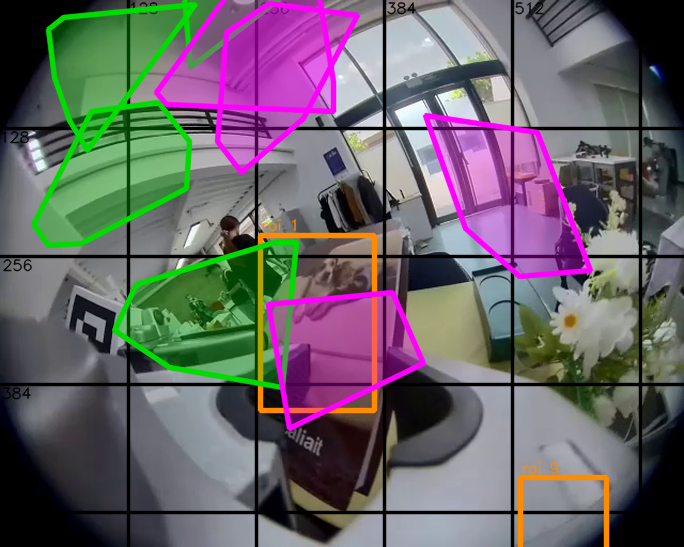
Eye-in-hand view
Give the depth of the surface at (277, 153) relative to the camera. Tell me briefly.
Somewhere near 2.43 m.
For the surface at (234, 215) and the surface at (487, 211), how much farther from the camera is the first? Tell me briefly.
by 1.40 m
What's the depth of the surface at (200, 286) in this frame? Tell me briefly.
4.21 m, roughly.
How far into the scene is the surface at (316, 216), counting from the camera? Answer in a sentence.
It's 3.32 m away.
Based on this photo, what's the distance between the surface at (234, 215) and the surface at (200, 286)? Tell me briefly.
About 2.69 m apart.
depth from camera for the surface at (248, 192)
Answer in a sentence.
That's 3.38 m.
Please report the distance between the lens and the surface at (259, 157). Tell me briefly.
2.07 m from the camera.
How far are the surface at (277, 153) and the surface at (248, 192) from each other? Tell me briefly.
1.51 m
